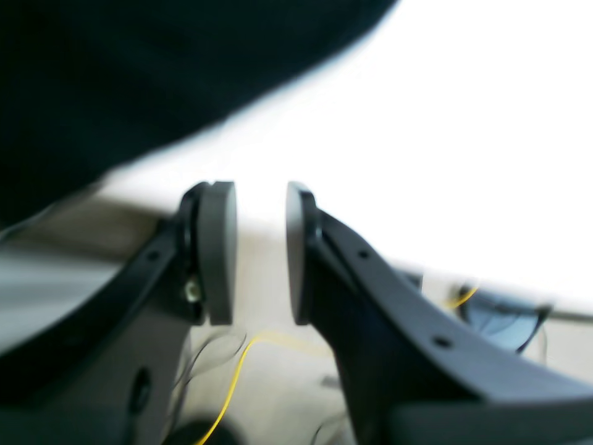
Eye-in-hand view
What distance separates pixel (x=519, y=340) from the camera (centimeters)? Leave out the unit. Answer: 106.0
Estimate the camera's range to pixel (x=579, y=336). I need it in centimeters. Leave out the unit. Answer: 116.4
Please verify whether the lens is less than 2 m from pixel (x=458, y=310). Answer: Yes
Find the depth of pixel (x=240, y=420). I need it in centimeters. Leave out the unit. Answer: 85.7
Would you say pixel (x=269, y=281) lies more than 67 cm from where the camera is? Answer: Yes
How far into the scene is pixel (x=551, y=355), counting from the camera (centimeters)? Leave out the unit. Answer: 112.6
